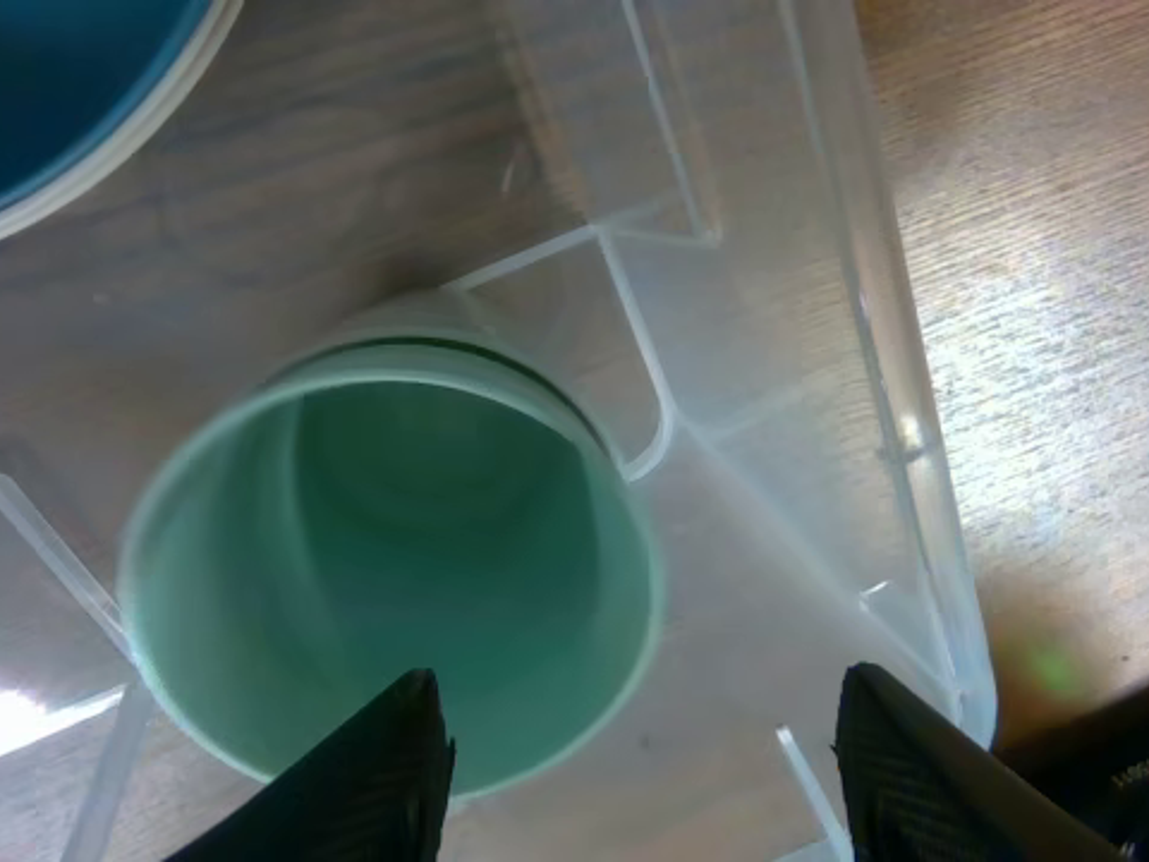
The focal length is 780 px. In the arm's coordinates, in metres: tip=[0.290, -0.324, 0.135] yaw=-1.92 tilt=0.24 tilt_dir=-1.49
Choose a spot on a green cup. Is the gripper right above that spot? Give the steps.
Green cup: at (379, 453)
Going straight down, the gripper lands at: (541, 379)
Offset right in the image: about -0.044 m
Offset up in the image: about -0.008 m
Image right, in the arm's axes = (cos(yaw), sin(yaw)) = (cos(-1.92), sin(-1.92)) = (-0.342, -0.940)
Image up, in the arm's axes = (-sin(yaw), cos(yaw)) = (0.940, -0.342)
Move = offset right * image right + offset up * image up = -0.044 * (-0.342, -0.940) + (-0.008) * (0.940, -0.342) = (0.008, 0.044) m
Goal = tip + move = (0.290, -0.324) + (0.008, 0.044) = (0.298, -0.280) m
Distance to move = sqrt(0.008^2 + 0.044^2) = 0.045 m
Lined up (within 0.02 m)? 0.045 >= 0.02, so no
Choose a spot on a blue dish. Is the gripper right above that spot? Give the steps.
Blue dish: at (17, 75)
Going straight down, the gripper lands at: (541, 379)
Offset right in the image: about -0.109 m
Offset up in the image: about 0.077 m
Image right, in the arm's axes = (cos(yaw), sin(yaw)) = (cos(-1.92), sin(-1.92)) = (-0.342, -0.940)
Image up, in the arm's axes = (-sin(yaw), cos(yaw)) = (0.940, -0.342)
Move = offset right * image right + offset up * image up = -0.109 * (-0.342, -0.940) + 0.077 * (0.940, -0.342) = (0.110, 0.076) m
Goal = tip + move = (0.290, -0.324) + (0.110, 0.076) = (0.400, -0.248) m
Distance to move = sqrt(0.110^2 + 0.076^2) = 0.134 m
Lined up (within 0.02 m)? 0.134 >= 0.02, so no
